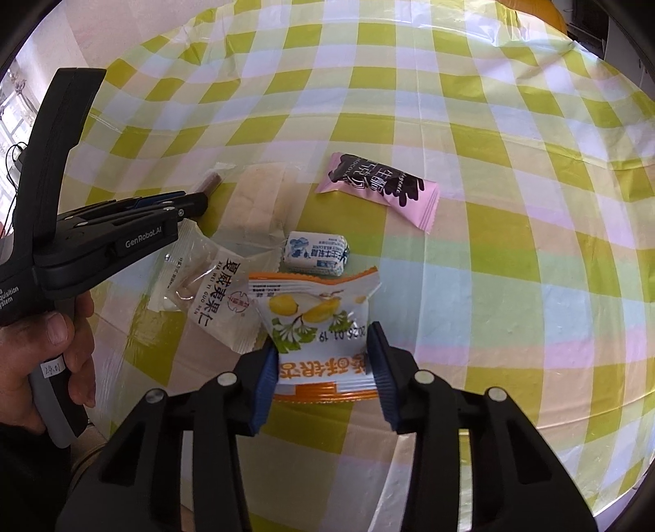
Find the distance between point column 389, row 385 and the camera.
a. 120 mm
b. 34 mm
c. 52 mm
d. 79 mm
d. 79 mm
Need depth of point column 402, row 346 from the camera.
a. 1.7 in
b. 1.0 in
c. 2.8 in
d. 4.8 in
d. 4.8 in
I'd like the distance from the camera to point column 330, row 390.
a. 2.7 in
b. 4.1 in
b. 4.1 in
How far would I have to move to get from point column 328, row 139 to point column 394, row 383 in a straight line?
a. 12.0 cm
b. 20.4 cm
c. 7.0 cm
b. 20.4 cm
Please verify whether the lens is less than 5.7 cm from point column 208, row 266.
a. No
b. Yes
a. No
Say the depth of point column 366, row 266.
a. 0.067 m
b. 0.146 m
b. 0.146 m
